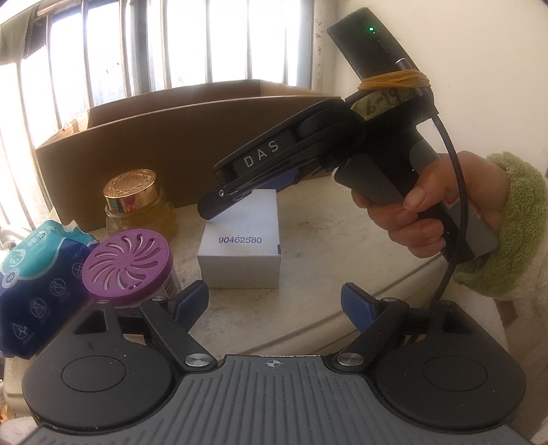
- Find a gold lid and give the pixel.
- 139,205
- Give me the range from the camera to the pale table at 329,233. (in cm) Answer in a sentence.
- The pale table at 329,233 has a depth from the camera of 25.9 cm.
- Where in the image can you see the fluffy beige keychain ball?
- I can't see the fluffy beige keychain ball here.
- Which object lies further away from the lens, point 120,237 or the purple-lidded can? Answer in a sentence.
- Comparing the purple-lidded can and point 120,237, the more distant object is point 120,237.
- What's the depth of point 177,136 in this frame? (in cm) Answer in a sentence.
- From the viewpoint of this photo, point 177,136 is 24.2 cm away.
